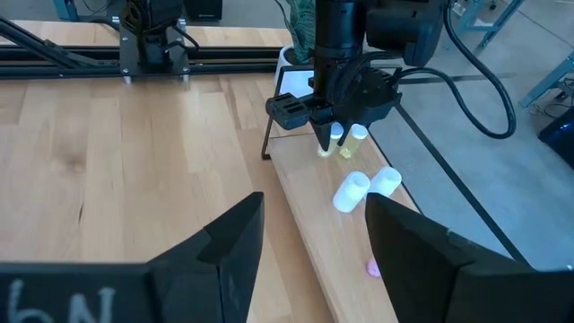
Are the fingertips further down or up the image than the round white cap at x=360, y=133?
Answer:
down
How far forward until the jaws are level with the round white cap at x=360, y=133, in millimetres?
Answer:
338
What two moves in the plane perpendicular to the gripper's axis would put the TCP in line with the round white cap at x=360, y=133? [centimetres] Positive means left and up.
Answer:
(-10.3, -6.5)
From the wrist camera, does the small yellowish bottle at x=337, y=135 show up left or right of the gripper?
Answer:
right
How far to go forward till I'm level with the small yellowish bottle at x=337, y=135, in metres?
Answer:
0.310
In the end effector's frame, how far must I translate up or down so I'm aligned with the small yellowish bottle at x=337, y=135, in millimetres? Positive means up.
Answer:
-60
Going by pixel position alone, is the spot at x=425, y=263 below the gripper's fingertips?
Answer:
yes
